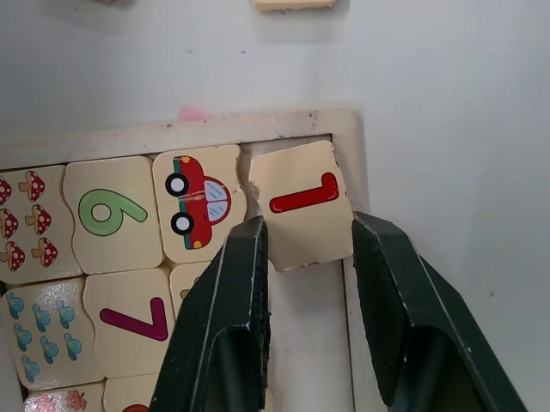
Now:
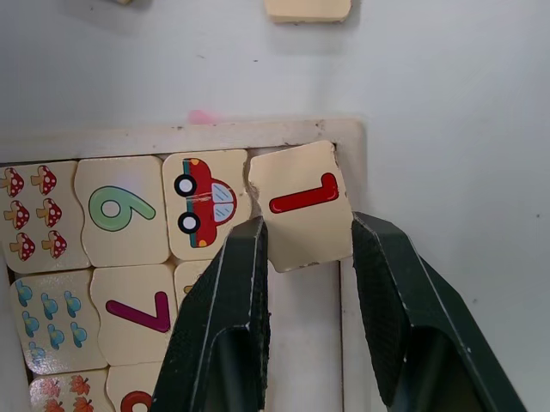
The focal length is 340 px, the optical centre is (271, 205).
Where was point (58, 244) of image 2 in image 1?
[48, 252]
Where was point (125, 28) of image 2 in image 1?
[110, 27]
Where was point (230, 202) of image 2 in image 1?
[224, 199]
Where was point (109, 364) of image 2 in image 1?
[106, 377]
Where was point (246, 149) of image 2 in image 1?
[238, 144]
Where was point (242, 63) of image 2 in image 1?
[230, 56]
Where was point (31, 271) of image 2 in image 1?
[22, 282]
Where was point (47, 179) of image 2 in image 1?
[35, 185]
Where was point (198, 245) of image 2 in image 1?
[192, 246]
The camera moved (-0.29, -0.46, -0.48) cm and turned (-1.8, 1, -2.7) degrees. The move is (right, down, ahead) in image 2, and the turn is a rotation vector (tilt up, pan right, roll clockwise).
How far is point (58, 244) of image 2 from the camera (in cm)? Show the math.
In image 1: (48, 252)
Lens distortion: small
Corrected for the turn = (48, 252) rotated by (1.8, -1, 2.7) degrees = (38, 231)
Parallax in x = 38 - 58 = -20 px
Pixels from centre = 38 - 271 = -233 px
Depth = (focal length * move right - pixels from centre * move ahead) / parallax = (340 * (-0.29) - (-233) * (-0.48)) / (-20) = (-98.6 - 111.84) / (-20) = -210.44 / (-20) = 10.5 cm
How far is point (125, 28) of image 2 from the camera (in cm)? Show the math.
In image 1: (110, 27)
Lens distortion: small
Corrected for the turn = (110, 27) rotated by (1.8, -1, 2.7) degrees = (109, 4)
Parallax in y = 4 - 28 = -24 px
Pixels from centre = 4 - 205 = -201 px
Depth = (focal length * move down - pixels from centre * move ahead) / parallax = (340 * (-0.46) - (-201) * (-0.48)) / (-24) = (-156.4 - 96.48) / (-24) = -252.88 / (-24) = 10.5 cm
